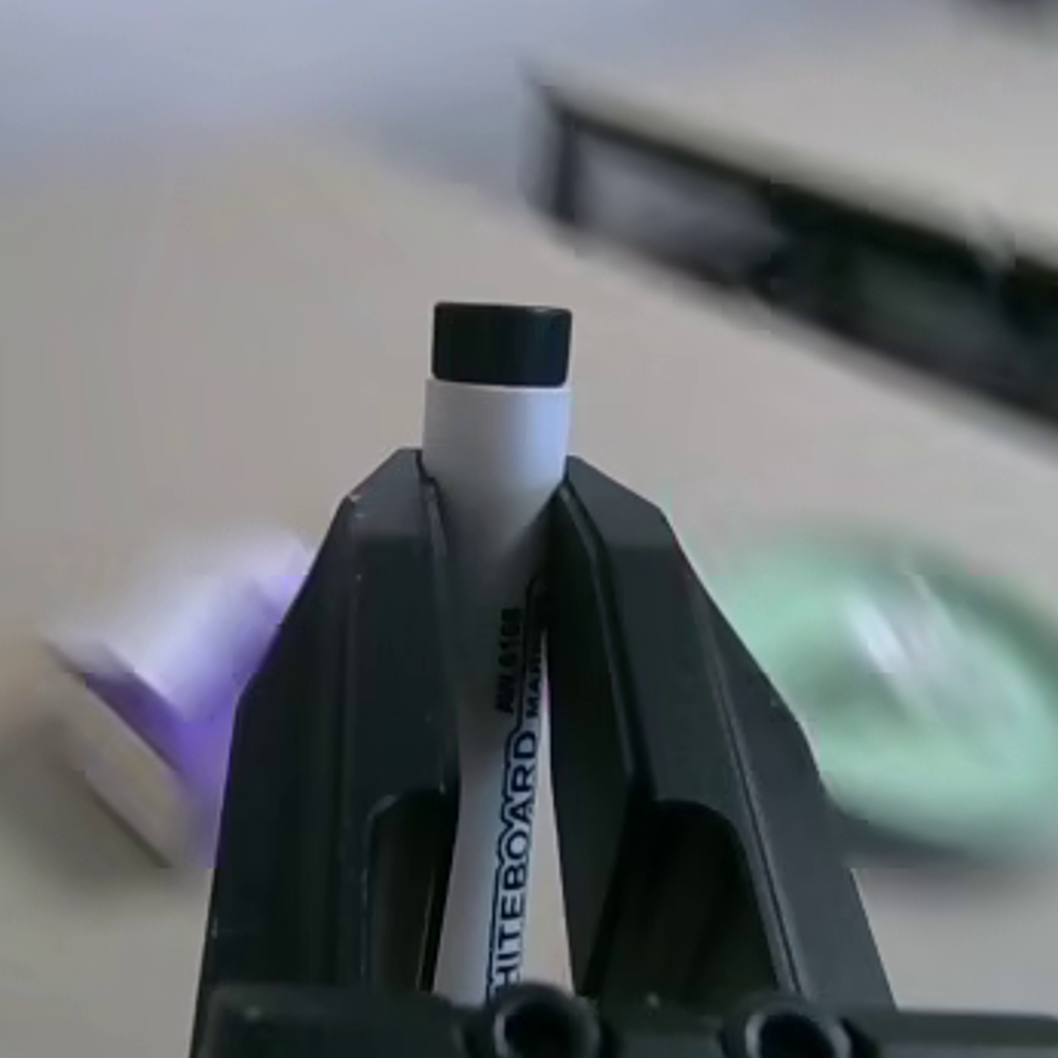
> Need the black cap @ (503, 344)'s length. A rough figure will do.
About 14 millimetres.
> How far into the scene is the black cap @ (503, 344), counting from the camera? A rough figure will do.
About 117 millimetres.
